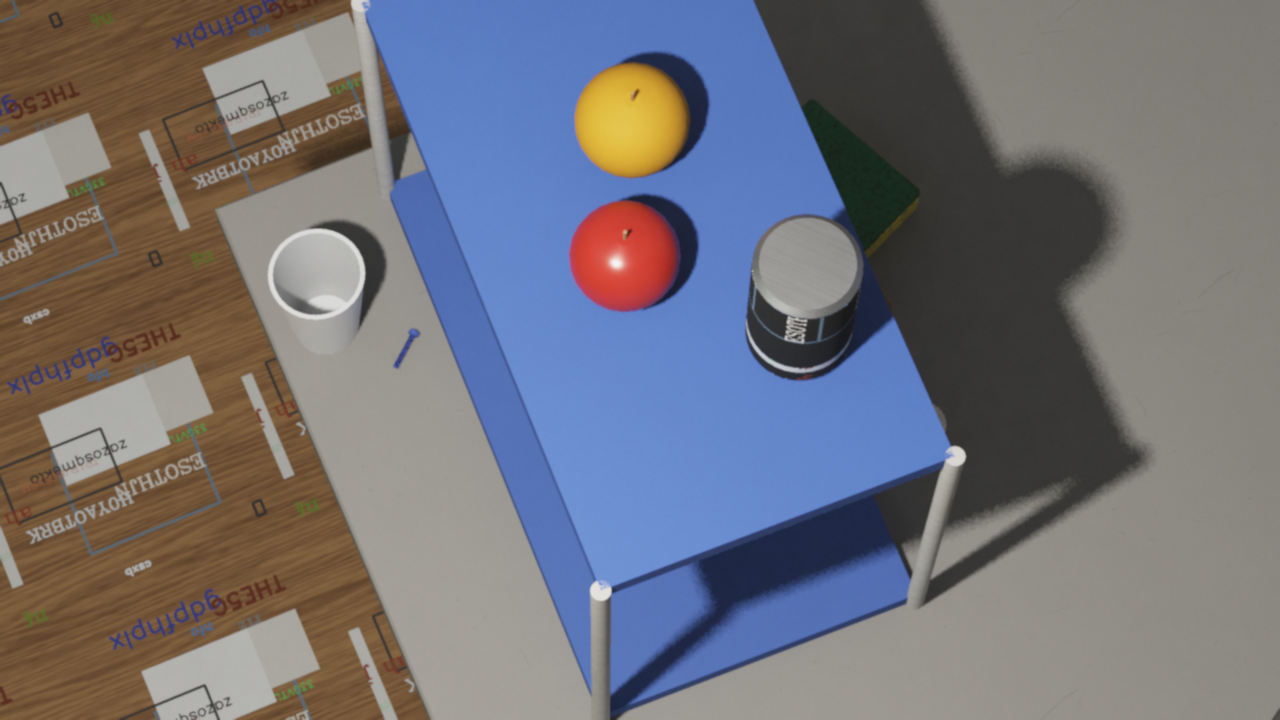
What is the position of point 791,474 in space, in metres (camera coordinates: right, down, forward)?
(0.093, 0.070, 2.404)

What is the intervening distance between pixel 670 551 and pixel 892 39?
2.000 ft

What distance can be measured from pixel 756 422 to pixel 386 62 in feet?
1.096

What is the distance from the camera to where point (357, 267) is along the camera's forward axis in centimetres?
270.2

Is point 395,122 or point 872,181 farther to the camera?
point 395,122

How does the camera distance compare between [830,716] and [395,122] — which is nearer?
[830,716]

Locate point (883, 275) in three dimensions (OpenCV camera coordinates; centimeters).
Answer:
(17.4, -6.0, 279.8)

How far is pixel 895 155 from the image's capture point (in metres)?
2.828

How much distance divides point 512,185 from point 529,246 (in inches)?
1.67

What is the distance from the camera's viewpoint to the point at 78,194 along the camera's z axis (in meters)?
3.664

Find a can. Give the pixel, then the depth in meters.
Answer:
(803, 296), 2.312 meters

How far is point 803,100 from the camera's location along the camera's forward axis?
9.323 ft

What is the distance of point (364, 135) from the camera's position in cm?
368.6

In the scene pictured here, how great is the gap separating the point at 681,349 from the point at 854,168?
406mm

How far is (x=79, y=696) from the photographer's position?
138.03 inches

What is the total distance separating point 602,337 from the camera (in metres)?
2.432

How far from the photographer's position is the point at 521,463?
2.732 meters

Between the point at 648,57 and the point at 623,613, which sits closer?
the point at 648,57
